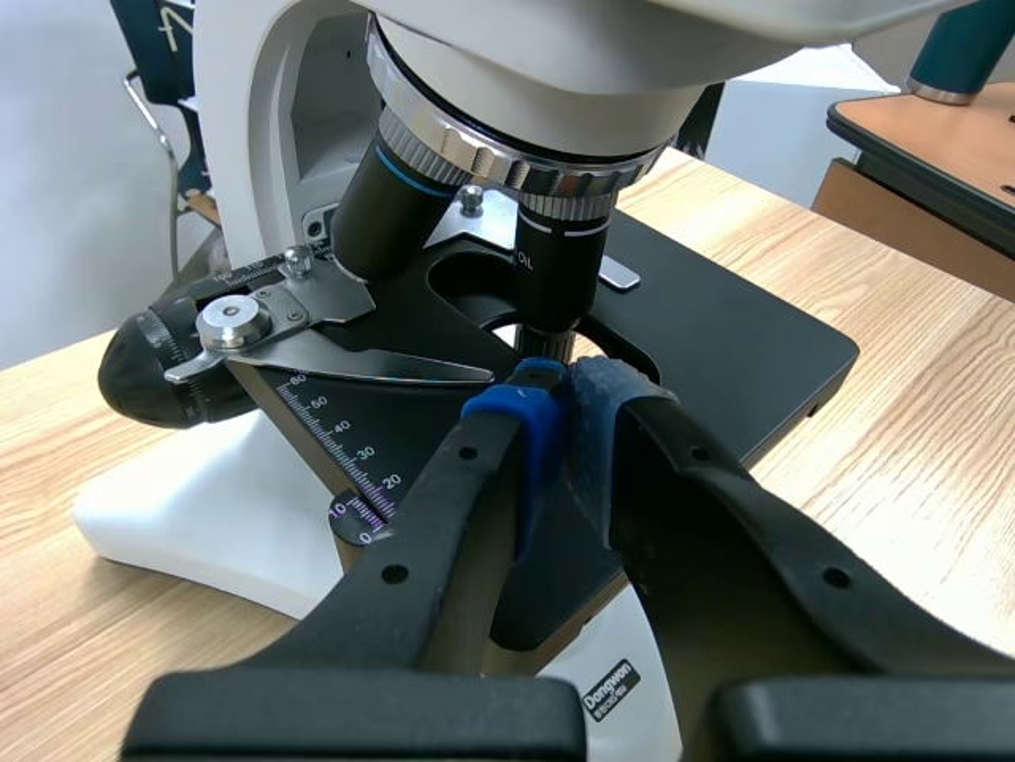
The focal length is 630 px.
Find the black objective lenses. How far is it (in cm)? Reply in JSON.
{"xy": [414, 191], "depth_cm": 13.4}
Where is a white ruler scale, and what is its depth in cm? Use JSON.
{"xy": [341, 446], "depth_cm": 13.9}
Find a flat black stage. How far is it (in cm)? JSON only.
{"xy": [714, 334], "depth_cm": 17.7}
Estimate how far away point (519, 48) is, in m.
0.091
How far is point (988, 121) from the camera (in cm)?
84.0
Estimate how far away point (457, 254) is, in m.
0.198
